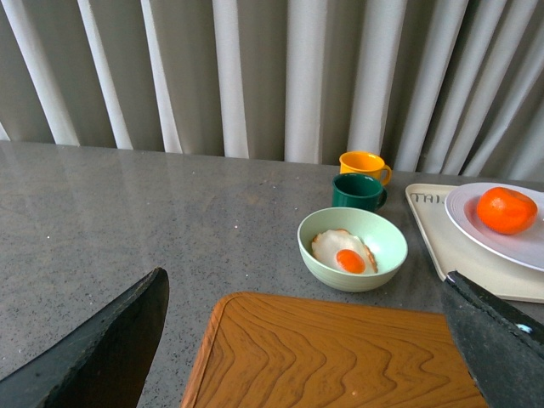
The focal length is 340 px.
1. At what distance from the camera does the point at (49, 63) appear? No need to be exact.
Estimated at 0.65 m.
2. what is distance of the point at (410, 328) to the camera
No need to be exact.
It's 0.35 m away.
3. How long would a straight line from the point at (458, 259) to the point at (410, 328) be? No need to be exact.
Roughly 0.17 m in a straight line.
4. How far does the point at (458, 259) lie from the point of view of this shot? No need to be exact.
0.46 m.
5. i need the depth for the point at (273, 243)
No need to be exact.
0.48 m, roughly.
6. What's the distance to the point at (461, 330) from the camera position? No need to be exact.
0.09 m, roughly.
